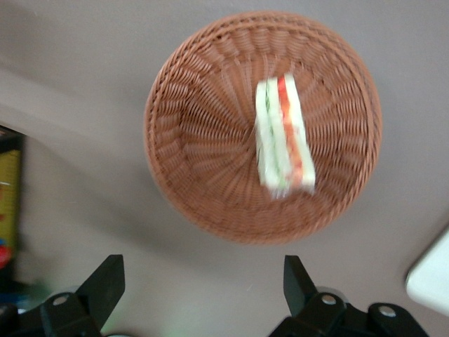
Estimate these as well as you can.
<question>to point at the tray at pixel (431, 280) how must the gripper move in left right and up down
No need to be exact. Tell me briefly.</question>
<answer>Slide 34cm right and 16cm down.</answer>
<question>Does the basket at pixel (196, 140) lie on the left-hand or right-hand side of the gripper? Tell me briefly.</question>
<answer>Left!</answer>
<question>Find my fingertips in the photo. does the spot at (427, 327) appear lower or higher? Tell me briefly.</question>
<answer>In the photo, the spot at (427, 327) appears lower than the fingertips.</answer>
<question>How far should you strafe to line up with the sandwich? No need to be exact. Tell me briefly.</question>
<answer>It's 8cm right.</answer>
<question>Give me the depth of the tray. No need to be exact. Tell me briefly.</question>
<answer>The camera is 43cm from the tray.</answer>
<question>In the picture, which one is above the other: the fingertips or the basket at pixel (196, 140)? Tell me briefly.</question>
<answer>The basket at pixel (196, 140) appears above the fingertips in the picture.</answer>
